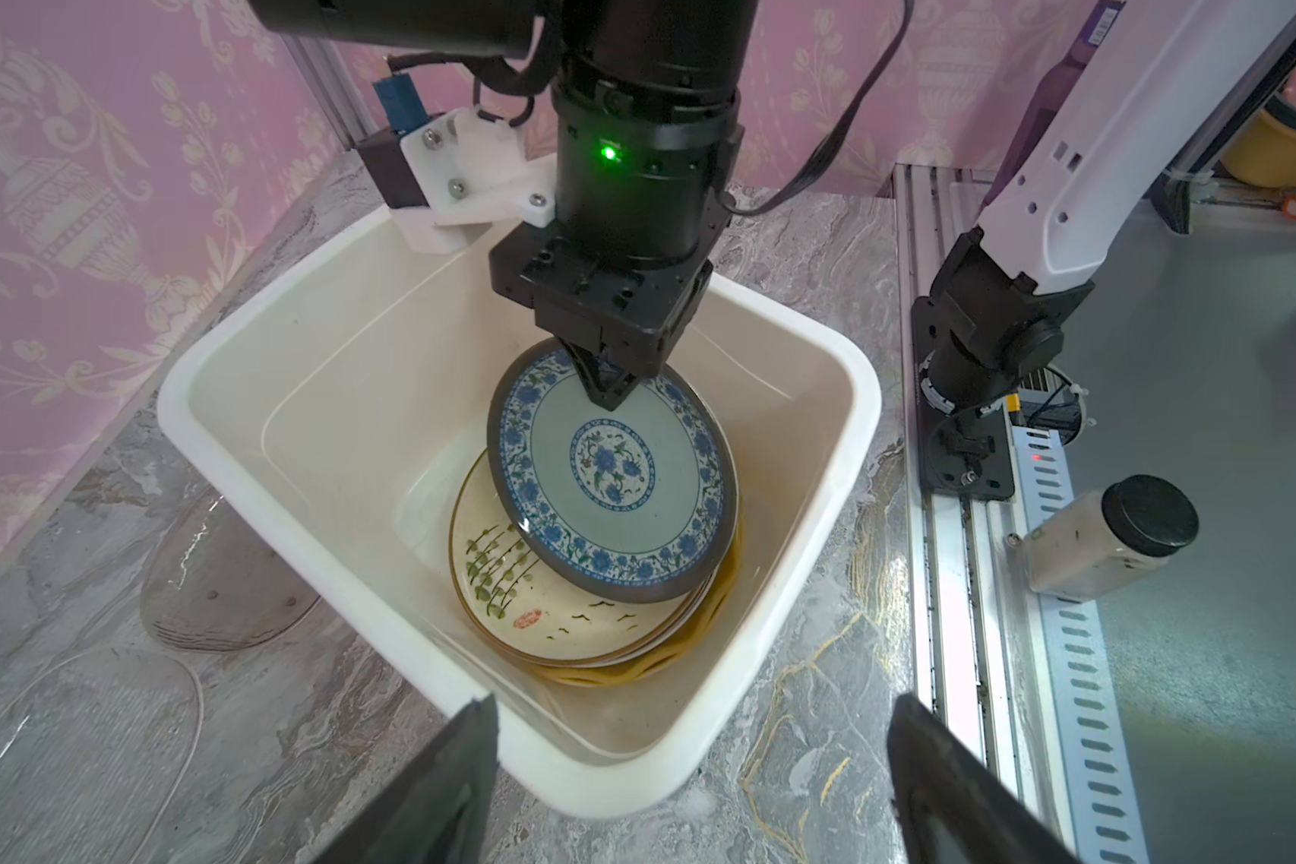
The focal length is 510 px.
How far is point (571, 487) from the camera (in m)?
0.296
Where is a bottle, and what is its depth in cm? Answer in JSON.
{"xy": [1126, 526], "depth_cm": 29.0}
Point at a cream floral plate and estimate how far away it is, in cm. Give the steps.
Location: (548, 621)
Edge pixels: (451, 526), (655, 645)
Size in the image = √((655 - 451)² + (645 - 526)²) = 236 px
True size ≈ 15.3 cm
Distance = focal length × true size / size in the image = 510 × 15.3 / 236 = 33.1 cm
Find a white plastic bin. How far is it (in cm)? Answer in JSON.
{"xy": [326, 403], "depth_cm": 33.9}
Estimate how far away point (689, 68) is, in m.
0.139
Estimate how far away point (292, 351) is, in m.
0.310
